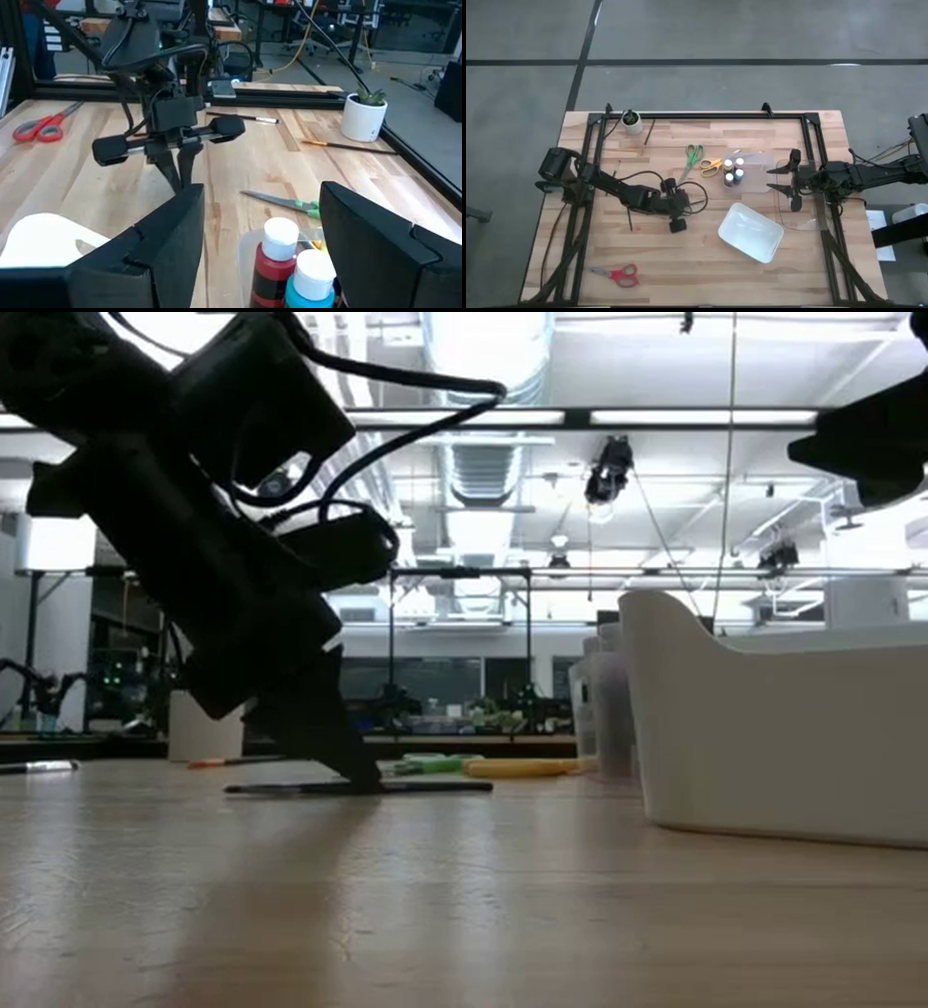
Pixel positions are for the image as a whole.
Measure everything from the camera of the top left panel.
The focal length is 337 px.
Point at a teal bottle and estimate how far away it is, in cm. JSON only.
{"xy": [306, 290], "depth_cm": 22.9}
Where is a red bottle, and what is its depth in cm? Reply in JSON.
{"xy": [269, 269], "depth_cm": 25.0}
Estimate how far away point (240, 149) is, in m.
0.580
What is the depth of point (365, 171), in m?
0.546
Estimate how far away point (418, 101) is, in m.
3.656
